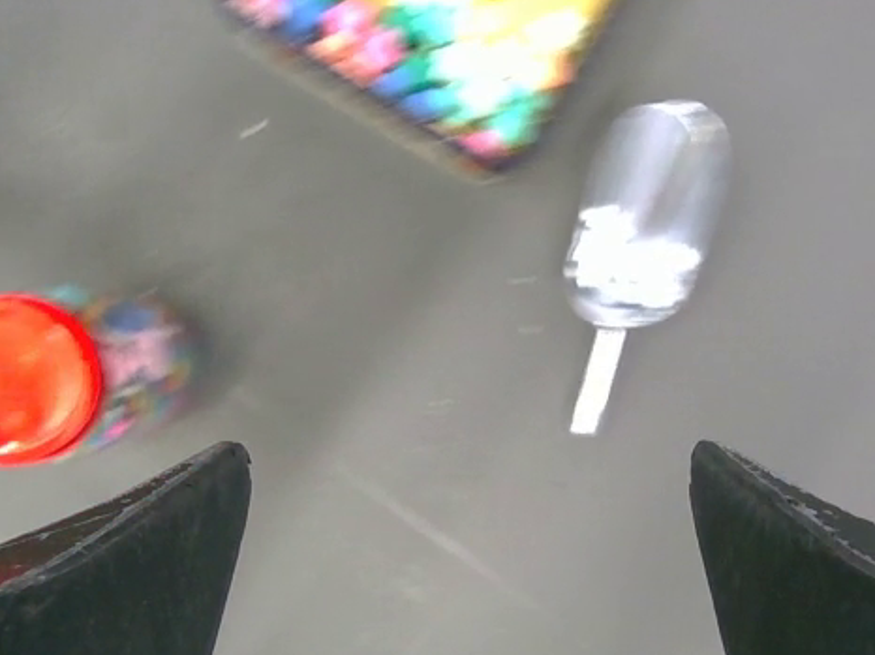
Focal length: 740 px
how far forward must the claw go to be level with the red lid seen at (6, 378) 9 cm
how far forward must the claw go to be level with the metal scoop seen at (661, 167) 24 cm
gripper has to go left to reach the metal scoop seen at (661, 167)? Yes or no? no
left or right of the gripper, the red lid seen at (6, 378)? left
